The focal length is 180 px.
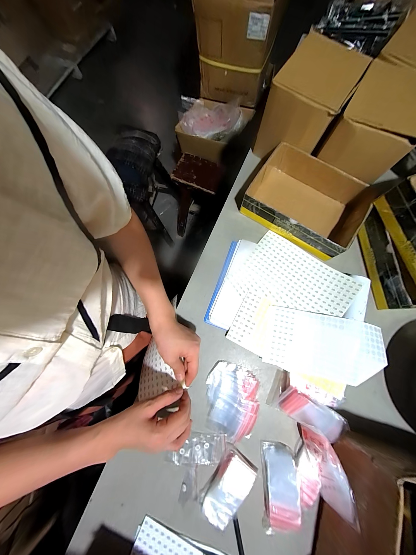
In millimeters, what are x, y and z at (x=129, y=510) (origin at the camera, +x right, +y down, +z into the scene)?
(-150, 443, 352)

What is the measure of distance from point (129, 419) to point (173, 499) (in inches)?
8.72

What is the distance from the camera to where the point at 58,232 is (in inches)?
7.03

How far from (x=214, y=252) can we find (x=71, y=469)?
45.3 centimetres

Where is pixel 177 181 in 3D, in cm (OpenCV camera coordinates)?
(-14.3, -44.9, 86.6)

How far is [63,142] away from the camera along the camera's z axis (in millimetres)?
180

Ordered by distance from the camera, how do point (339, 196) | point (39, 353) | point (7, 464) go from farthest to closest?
point (339, 196), point (7, 464), point (39, 353)

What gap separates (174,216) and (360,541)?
4.769 ft

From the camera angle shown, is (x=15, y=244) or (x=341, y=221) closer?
(x=15, y=244)

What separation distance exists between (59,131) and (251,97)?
43.32 inches

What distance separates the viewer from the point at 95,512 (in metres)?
0.35

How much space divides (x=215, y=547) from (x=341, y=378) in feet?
1.26

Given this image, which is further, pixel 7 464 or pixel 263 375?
pixel 263 375

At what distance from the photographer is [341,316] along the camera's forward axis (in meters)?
0.39

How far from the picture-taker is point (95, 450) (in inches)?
10.92

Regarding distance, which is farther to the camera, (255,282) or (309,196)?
(309,196)

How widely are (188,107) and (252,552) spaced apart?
4.840 feet

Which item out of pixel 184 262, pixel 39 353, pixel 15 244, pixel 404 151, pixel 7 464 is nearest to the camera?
pixel 15 244

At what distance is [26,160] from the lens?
0.15m

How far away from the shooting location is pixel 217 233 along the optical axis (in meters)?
0.47

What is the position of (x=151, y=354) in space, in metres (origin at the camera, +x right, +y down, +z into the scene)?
(-0.128, 0.176, 0.421)

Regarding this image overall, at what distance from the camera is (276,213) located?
407 mm

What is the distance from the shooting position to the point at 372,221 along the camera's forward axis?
1.371 feet
